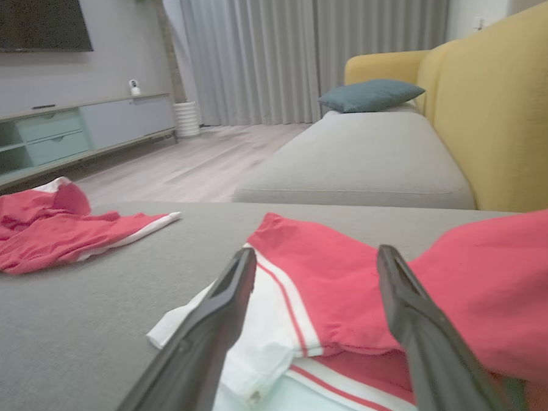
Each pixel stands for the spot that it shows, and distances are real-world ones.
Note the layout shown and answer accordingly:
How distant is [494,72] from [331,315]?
2.165 ft

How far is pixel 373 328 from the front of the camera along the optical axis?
0.550 feet

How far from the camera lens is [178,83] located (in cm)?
354.4

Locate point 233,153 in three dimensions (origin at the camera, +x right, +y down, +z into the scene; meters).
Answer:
(-0.330, -0.432, 2.643)

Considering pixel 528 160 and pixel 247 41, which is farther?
pixel 247 41

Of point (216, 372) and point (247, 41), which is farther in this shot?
point (247, 41)

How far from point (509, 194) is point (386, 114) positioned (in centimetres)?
101.0

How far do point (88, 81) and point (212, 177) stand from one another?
1.60 meters

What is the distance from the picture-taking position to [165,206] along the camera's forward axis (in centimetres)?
56.7

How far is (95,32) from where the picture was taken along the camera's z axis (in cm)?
282.6

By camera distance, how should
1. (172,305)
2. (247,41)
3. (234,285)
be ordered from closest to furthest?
(234,285)
(172,305)
(247,41)

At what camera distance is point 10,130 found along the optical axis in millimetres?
1982

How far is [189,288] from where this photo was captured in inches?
11.99

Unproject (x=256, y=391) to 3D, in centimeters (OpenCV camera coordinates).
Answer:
(-1.1, 11.6, 18.0)

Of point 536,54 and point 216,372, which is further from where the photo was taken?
point 536,54

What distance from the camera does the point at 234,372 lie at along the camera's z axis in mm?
190

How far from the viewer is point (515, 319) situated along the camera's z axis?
0.12 metres

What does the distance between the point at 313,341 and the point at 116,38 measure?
11.697 ft

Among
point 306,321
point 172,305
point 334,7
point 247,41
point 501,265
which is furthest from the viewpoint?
point 247,41

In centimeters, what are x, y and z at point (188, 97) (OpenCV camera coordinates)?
(-102.7, -130.6, 395.3)

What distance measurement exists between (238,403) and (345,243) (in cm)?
17.2

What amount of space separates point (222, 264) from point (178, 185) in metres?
1.70

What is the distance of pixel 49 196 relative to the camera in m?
0.52
